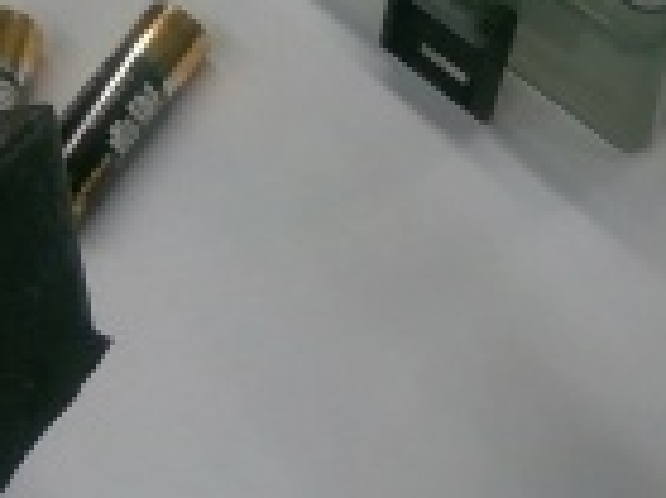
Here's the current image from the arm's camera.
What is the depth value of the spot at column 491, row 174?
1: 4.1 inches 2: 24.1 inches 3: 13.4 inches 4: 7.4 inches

4

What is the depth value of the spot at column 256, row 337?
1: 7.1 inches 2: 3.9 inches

1

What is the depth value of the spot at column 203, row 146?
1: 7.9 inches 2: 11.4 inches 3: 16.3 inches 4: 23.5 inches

1

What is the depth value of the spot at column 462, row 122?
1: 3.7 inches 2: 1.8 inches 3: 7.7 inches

3

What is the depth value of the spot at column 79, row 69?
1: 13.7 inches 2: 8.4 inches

2

